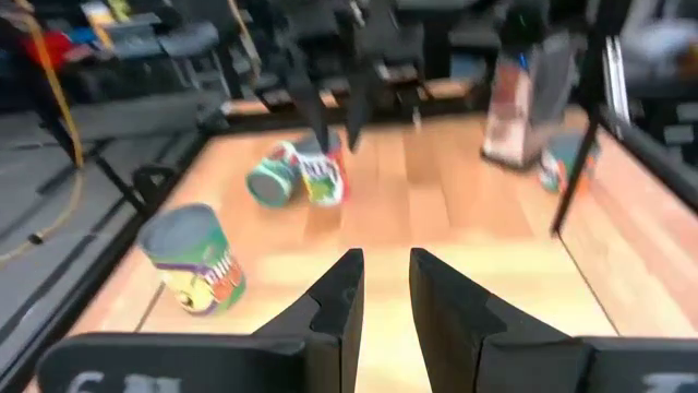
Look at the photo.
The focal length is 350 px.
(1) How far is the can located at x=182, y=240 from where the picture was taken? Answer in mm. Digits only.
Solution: 291
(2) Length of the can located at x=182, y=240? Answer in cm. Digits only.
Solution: 10.2
